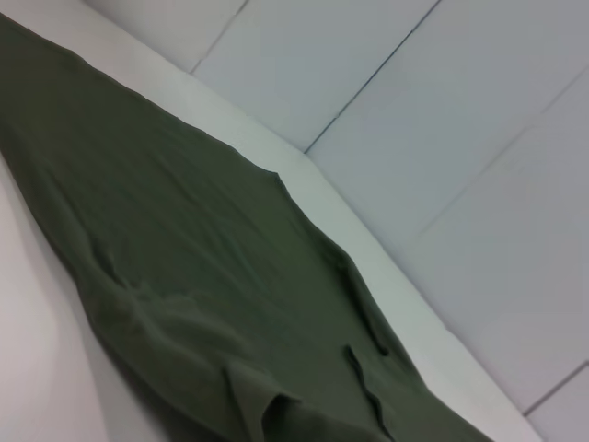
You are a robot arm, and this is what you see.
<question>Please tell me the depth of the pale tiled floor at (443, 120) as seen from the camera. [centimeters]</question>
<answer>120.5 cm</answer>
<question>Distance of the spot at pixel (426, 425) from the lens, in centimeters?</question>
<answer>55.5 cm</answer>
<question>Measure the straight-line distance from the shirt at (184, 258) to the pale tiled floor at (443, 120). [centimeters]</question>
<answer>88.8 cm</answer>
<question>Tell me which of the shirt at (184, 258) and the spot at pixel (352, 78) is more distant from the lens.</question>
<answer>the spot at pixel (352, 78)</answer>
<question>What depth would a depth sensor at the camera report for the spot at pixel (511, 30), in centimeters?</question>
<answer>117.1 cm</answer>
<question>What's the camera depth reading for the spot at pixel (416, 334), in centimeters?</question>
<answer>82.8 cm</answer>
<question>Checking: how far is the spot at pixel (450, 366) from my camera right now, in centimeters?</question>
<answer>82.1 cm</answer>
